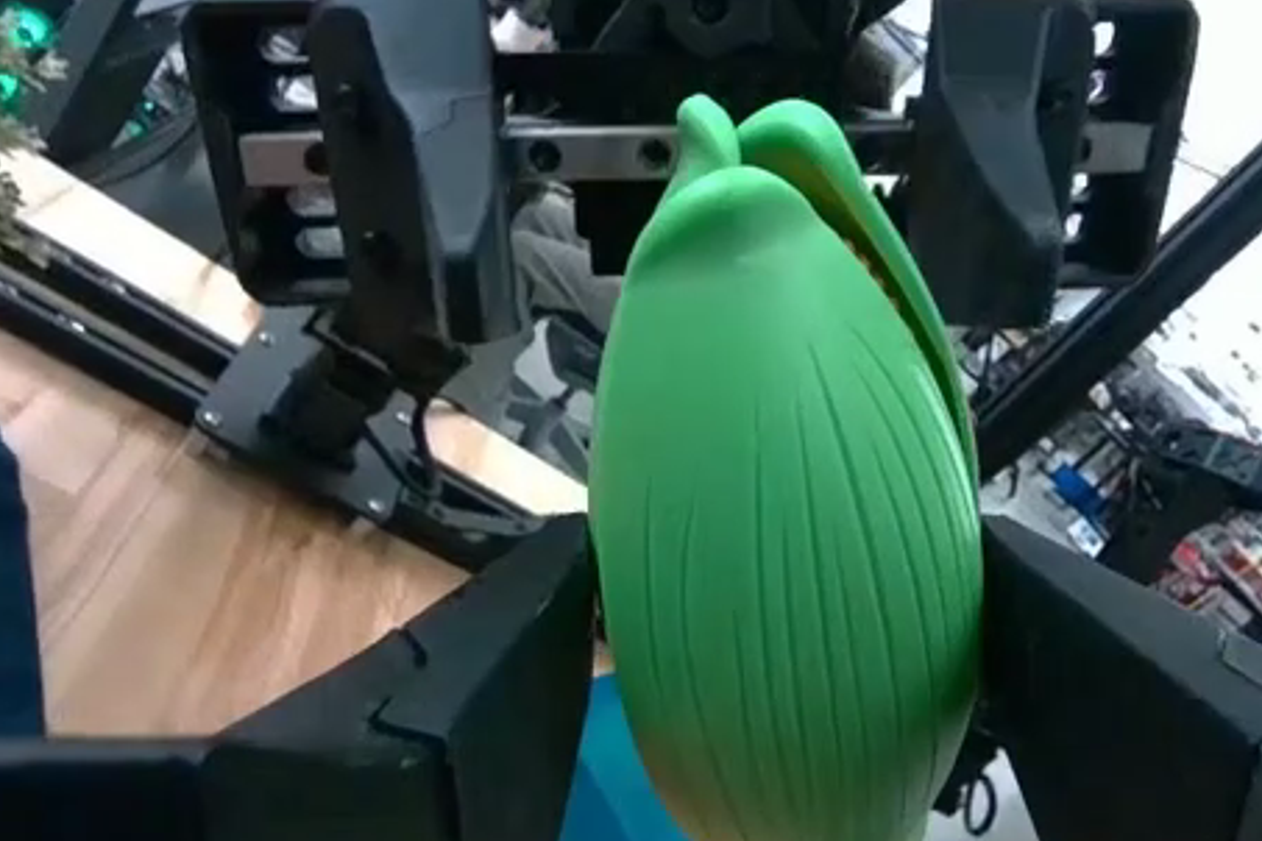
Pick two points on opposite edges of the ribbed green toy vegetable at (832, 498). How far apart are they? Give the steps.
Real size ≈ 3.8 cm
Endpoints: (591, 498), (973, 498)
Size in the image = 973 − 591 = 382 px
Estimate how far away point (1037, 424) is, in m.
0.60
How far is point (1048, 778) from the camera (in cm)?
8.6
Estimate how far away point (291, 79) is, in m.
0.17
